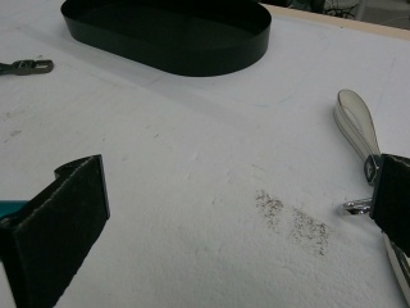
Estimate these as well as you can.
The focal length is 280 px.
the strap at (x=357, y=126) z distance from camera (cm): 20.8
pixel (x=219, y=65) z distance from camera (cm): 28.0
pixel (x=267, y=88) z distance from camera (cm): 26.9
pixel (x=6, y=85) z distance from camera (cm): 29.8
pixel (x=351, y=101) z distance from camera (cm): 22.2
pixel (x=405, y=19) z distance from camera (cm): 177.4
